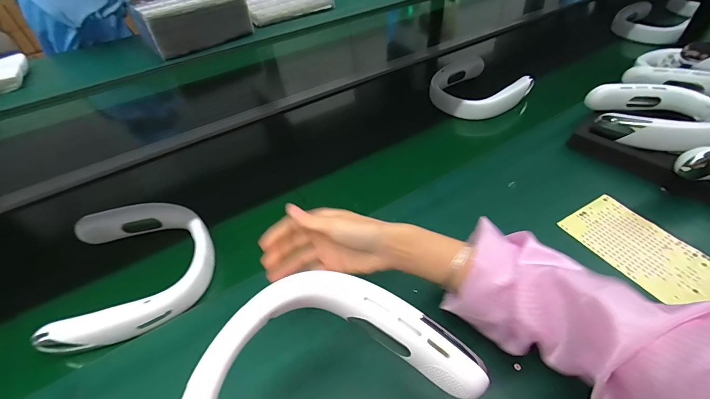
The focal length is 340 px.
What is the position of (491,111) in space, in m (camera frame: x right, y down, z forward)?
(0.298, -0.192, 0.732)

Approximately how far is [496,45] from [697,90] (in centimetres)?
184.3

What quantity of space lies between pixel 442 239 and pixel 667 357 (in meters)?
0.183

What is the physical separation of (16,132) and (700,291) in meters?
1.559

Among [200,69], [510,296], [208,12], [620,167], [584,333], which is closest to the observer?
[584,333]

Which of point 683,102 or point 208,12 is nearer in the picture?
point 683,102

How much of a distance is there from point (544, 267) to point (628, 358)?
0.288 ft

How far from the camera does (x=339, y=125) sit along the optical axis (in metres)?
2.306

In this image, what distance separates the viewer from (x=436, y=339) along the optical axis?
0.870 feet

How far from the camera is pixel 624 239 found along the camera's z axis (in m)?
0.496

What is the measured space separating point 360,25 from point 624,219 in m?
1.496

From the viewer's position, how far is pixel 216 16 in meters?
1.094

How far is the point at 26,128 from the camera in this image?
0.992 m

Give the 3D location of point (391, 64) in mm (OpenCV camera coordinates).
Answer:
(198, -743, 1847)

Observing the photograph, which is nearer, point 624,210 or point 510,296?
point 510,296

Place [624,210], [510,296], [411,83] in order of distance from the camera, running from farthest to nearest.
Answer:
[411,83]
[624,210]
[510,296]

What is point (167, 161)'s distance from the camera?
7.736 ft

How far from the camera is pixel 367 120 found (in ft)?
7.267

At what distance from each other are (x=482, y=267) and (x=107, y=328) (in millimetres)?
429

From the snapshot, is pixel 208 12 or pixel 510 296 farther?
pixel 208 12

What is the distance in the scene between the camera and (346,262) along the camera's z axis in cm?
36.3

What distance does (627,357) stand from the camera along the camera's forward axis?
256 mm

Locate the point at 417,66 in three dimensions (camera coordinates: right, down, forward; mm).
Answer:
(330, -708, 1786)
